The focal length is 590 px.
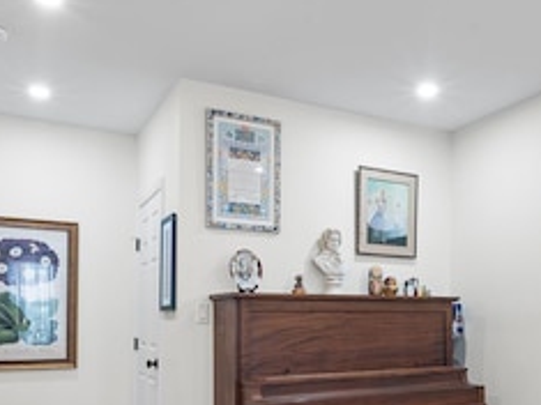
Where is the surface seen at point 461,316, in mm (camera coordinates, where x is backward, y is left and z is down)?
(-4216, -1442, 855)

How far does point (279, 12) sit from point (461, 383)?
2456 mm

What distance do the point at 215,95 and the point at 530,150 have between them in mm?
2091

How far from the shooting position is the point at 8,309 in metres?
4.58

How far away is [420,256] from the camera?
444 centimetres

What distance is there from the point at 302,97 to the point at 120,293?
7.04 feet

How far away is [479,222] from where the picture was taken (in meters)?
4.27

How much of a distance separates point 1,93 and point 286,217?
204 cm

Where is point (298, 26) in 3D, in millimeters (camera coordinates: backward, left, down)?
(-3250, -174, -859)

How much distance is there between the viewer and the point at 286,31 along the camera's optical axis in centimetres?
330

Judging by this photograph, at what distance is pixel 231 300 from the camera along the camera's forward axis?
3525mm

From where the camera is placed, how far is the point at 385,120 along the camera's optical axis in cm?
453

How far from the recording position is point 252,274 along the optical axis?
12.5 ft

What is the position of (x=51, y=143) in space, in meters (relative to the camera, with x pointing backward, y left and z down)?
(-4.93, 1.59, -0.38)

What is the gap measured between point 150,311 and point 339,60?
219 centimetres

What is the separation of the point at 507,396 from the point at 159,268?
252 cm

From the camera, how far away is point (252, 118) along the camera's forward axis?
4.06 metres

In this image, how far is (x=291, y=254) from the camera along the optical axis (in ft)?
13.3

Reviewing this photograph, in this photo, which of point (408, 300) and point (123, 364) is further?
point (123, 364)
